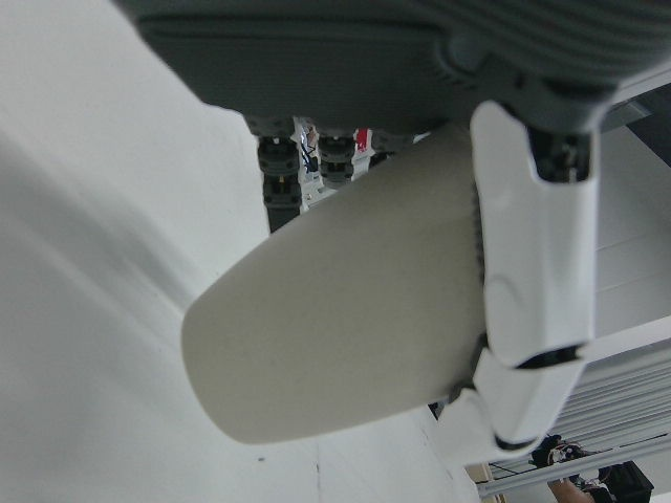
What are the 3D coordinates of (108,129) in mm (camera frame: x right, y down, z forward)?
(-138, -72, 292)

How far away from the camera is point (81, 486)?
18.7 cm

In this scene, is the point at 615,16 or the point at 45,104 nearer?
the point at 615,16

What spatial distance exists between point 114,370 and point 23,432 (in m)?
0.05

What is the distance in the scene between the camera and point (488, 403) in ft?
0.32

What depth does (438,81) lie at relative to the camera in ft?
0.27

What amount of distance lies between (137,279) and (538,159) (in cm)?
24.0

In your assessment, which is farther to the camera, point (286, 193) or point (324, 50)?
point (286, 193)

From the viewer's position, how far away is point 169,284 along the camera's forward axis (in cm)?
29.2

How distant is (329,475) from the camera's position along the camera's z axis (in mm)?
425

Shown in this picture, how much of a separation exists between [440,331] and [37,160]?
210 mm

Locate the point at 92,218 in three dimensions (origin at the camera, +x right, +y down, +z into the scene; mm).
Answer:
(-126, -16, 249)

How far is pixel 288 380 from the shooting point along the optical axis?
122 millimetres

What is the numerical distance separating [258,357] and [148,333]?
15.8 centimetres

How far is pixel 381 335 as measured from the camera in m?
0.11

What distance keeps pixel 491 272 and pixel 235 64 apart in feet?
0.19

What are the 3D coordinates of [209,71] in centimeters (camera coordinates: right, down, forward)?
(-2.3, -3.2, 8.6)

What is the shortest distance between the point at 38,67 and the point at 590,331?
28.2 centimetres

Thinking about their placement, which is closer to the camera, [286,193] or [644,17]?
[644,17]

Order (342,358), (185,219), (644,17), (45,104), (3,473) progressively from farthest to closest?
(185,219)
(45,104)
(3,473)
(342,358)
(644,17)

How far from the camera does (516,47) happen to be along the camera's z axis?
6.3 centimetres

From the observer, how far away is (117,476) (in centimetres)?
20.5

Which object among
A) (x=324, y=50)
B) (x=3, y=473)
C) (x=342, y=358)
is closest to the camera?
(x=324, y=50)
